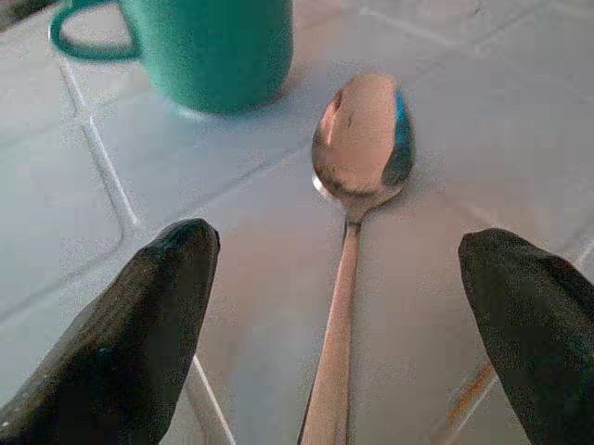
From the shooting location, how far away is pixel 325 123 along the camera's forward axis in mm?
152

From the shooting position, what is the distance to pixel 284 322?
0.360ft

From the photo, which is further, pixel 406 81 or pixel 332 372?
pixel 406 81

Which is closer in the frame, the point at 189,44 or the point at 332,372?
the point at 332,372

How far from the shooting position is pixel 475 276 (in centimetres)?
9.2

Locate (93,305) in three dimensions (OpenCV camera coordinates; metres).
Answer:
(-0.035, 0.015, 0.065)

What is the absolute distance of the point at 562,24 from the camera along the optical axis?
9.84 inches

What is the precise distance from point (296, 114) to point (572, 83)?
0.478 feet

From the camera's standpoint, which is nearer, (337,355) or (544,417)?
(544,417)

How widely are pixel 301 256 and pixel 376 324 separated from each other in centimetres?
3.3

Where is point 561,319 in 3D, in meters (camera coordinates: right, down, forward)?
(0.045, 0.017, 0.063)

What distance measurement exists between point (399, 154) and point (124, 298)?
0.112 metres

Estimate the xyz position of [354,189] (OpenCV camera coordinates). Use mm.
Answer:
(21, -10, 137)

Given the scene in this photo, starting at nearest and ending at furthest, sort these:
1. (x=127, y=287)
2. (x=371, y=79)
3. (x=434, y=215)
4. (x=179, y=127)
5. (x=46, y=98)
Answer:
1. (x=127, y=287)
2. (x=434, y=215)
3. (x=371, y=79)
4. (x=179, y=127)
5. (x=46, y=98)

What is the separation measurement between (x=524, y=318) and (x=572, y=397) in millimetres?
15

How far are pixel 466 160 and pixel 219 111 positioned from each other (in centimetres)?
11.4

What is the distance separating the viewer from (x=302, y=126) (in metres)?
0.180

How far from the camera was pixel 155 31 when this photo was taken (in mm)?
153

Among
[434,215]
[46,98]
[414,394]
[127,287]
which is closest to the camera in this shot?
[127,287]

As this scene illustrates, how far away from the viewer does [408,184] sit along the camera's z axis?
0.148 meters

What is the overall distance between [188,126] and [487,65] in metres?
0.171

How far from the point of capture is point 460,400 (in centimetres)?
9.2

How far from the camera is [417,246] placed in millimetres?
126
